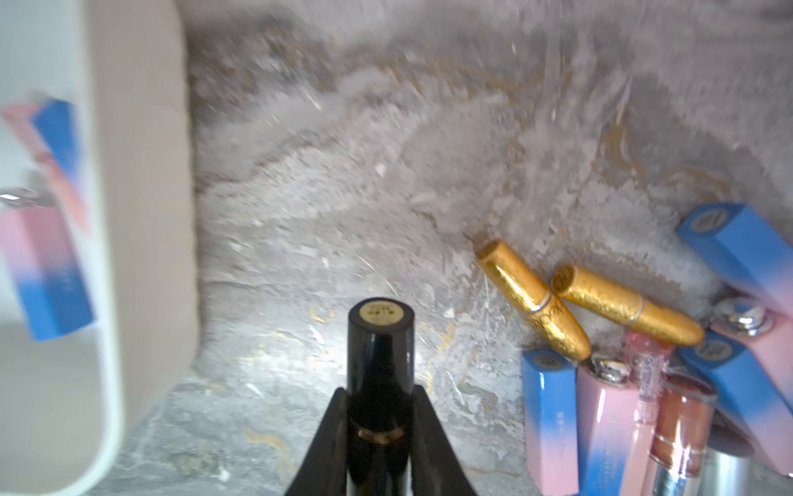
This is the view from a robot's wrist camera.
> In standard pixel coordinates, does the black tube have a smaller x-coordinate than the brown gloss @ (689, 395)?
yes
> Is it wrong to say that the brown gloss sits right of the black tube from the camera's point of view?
no
